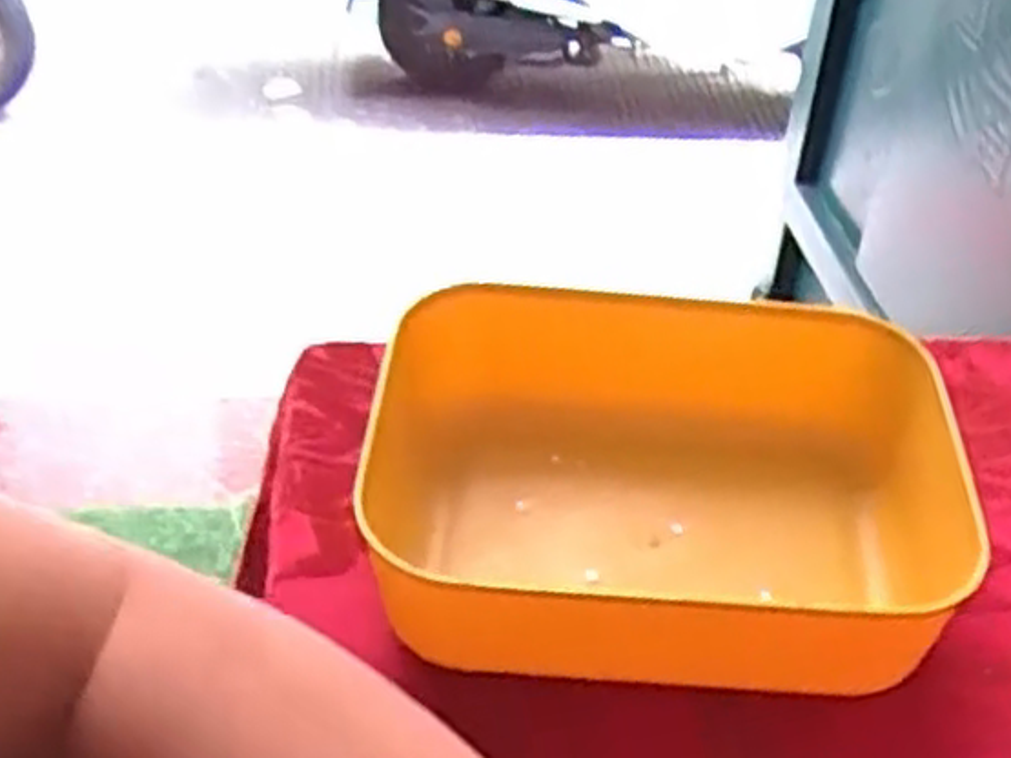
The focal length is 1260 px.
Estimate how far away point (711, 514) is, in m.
0.40
